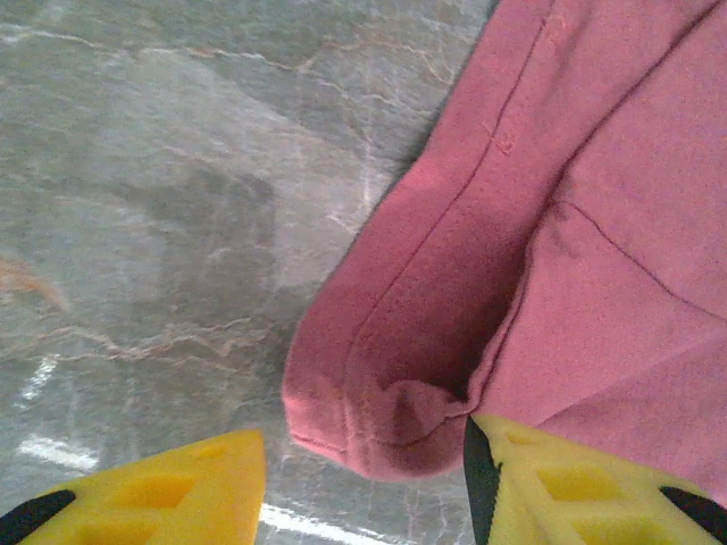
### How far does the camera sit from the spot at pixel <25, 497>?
Close to 10.7 centimetres.

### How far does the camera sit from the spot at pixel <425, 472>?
Close to 12.5 centimetres.

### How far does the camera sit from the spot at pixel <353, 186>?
Close to 12.2 centimetres.

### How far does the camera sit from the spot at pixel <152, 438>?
Close to 11.4 centimetres.

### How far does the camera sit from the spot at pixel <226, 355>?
Close to 11.7 centimetres.

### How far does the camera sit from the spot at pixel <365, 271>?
Close to 12.5 centimetres.

